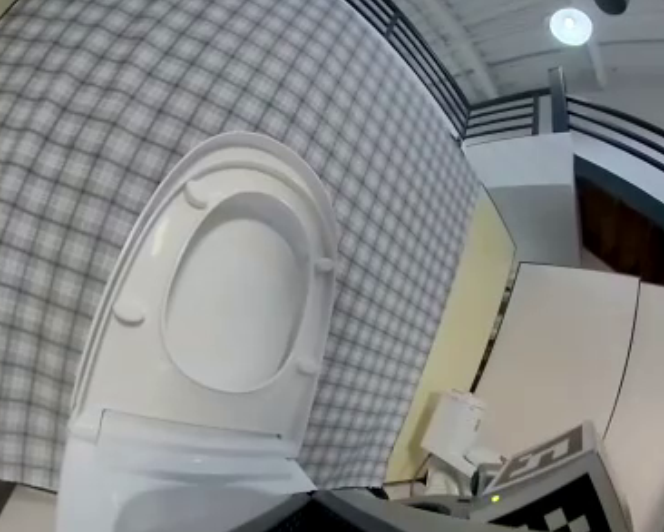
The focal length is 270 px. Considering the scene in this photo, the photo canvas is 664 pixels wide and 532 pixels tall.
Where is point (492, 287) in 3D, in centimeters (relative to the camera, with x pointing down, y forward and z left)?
(9.2, 161.2, -98.6)

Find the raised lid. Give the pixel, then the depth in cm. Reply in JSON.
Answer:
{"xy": [234, 269], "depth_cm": 45.0}

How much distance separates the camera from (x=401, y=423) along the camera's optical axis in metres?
1.141

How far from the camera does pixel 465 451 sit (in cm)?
102.5

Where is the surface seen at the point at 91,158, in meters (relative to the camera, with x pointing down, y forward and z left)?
(-0.269, 0.477, 0.498)

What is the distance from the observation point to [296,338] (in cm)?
45.7

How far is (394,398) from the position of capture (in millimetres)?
1103

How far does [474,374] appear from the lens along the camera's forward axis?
155.8 cm

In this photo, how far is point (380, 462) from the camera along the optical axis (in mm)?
1062

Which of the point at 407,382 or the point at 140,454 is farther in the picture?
the point at 407,382

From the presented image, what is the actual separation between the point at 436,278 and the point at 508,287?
1029 millimetres

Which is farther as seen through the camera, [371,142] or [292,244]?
[371,142]

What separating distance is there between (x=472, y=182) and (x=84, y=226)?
1608 mm

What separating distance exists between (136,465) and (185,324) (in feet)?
0.712

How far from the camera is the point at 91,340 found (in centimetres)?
25.3

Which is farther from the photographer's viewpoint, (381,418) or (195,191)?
(381,418)

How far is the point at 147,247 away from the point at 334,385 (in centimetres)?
75.4

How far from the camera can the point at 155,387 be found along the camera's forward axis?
0.294 m
